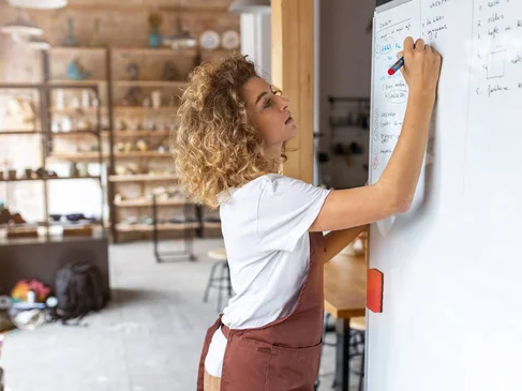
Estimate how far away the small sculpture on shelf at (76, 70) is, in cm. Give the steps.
Edge pixels: (66, 73), (90, 74)
True size ≈ 31.3 cm
Size in the image = √((90 − 66)² + (74 − 73)²) = 24 px
Focal length ≈ 560 px
Distance from the camera = focal length × true size ÷ size in the image = 560 × 31.3 ÷ 24 = 730.3 cm
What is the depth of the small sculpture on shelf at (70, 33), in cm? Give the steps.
Edge pixels: (70, 17), (70, 46)
True size ≈ 37.7 cm
Size in the image = 46 − 17 = 29 px
Distance from the camera = focal length × true size ÷ size in the image = 560 × 37.7 ÷ 29 = 728.0 cm
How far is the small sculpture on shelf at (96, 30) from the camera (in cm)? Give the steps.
Edge pixels: (94, 18), (97, 46)
True size ≈ 37.2 cm
Size in the image = √((97 − 94)² + (46 − 18)²) = 28 px
Distance from the camera = focal length × true size ÷ size in the image = 560 × 37.2 ÷ 28 = 744.0 cm
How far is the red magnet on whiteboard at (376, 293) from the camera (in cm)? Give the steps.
Edge pixels: (375, 268), (374, 313)
True size ≈ 12.0 cm
Size in the image = √((375 − 374)² + (313 − 268)²) = 45 px
Distance from the camera = focal length × true size ÷ size in the image = 560 × 12.0 ÷ 45 = 149.3 cm
